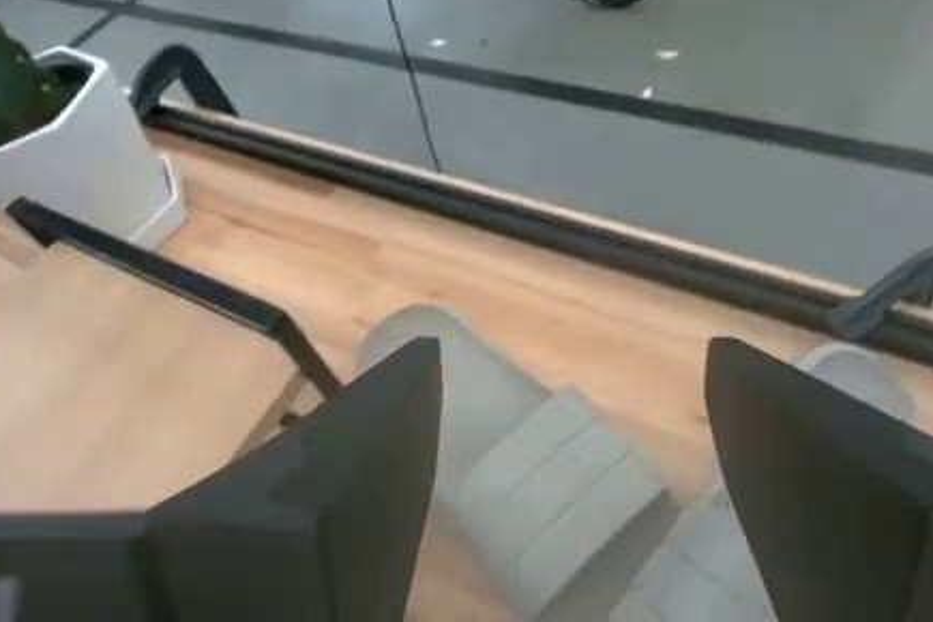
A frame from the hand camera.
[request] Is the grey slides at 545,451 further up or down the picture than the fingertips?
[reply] down
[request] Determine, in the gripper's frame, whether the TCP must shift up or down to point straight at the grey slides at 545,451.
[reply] down
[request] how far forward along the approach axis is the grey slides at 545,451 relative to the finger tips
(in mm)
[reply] 199 millimeters
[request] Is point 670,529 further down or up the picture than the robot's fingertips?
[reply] down
